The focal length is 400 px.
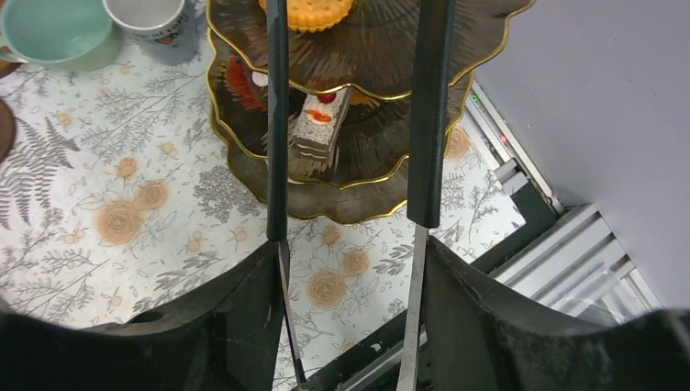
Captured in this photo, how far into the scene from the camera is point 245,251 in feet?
1.348

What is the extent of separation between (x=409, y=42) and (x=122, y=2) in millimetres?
294

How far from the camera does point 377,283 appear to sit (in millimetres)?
420

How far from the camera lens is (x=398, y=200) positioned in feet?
1.313

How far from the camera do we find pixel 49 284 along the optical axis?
15.29 inches

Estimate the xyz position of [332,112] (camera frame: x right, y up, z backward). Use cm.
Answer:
(-0.8, 5.7, -27.3)

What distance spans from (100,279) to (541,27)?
499mm

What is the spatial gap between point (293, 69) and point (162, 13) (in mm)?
249

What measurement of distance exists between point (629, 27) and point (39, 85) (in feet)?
1.820

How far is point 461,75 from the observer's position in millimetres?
173

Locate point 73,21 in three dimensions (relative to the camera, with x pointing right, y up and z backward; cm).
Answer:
(-26.6, 17.1, -39.3)

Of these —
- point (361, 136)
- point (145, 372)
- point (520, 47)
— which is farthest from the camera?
point (520, 47)

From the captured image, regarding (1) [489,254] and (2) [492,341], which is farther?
(1) [489,254]

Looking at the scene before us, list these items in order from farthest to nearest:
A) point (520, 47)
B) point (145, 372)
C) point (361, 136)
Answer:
1. point (520, 47)
2. point (361, 136)
3. point (145, 372)

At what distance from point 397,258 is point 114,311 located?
288 millimetres

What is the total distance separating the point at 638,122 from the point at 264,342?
39.1 centimetres

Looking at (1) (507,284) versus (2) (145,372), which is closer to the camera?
(2) (145,372)

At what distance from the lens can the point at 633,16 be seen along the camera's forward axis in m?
0.303

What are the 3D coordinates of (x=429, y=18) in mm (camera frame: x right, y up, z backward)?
(27, 55, -123)

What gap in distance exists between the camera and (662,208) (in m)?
0.378

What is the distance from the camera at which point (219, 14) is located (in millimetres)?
180

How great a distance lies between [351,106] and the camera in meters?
0.304

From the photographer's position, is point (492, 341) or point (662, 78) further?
point (662, 78)
